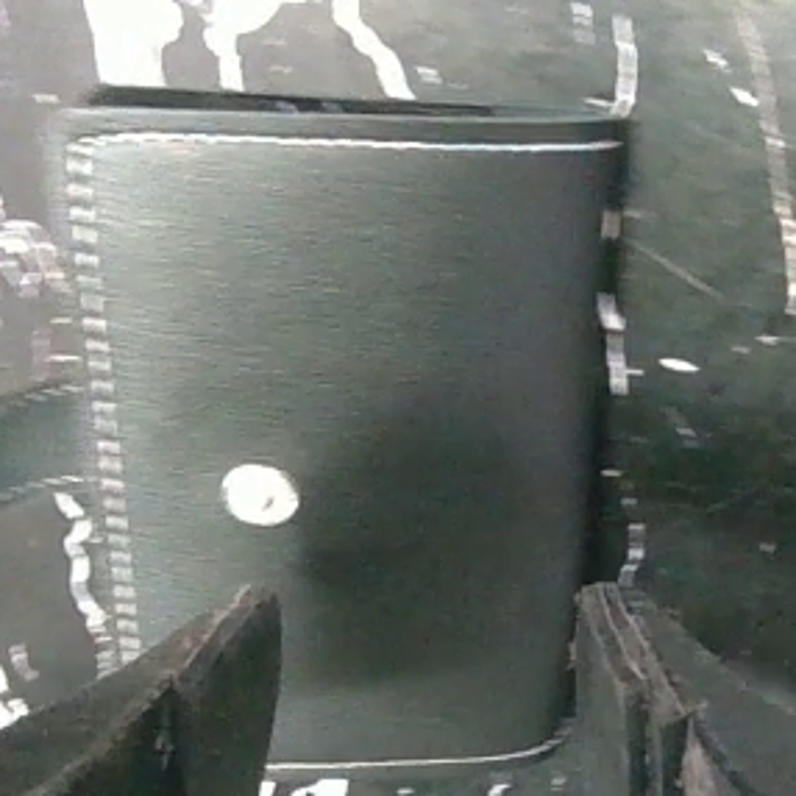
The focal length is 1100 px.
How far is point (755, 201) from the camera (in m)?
0.15
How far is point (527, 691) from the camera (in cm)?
18.0
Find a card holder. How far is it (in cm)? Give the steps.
Pixel: (346, 360)
Opposite edges: (85, 425), (597, 450)
Size in pixels = √((597 - 85)² + (450 - 425)²) = 513 px
Real size ≈ 7.5 cm
Depth = focal length · real size / size in pixels = 1100 · 7.5 / 513 = 16.1 cm
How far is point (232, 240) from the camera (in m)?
0.14
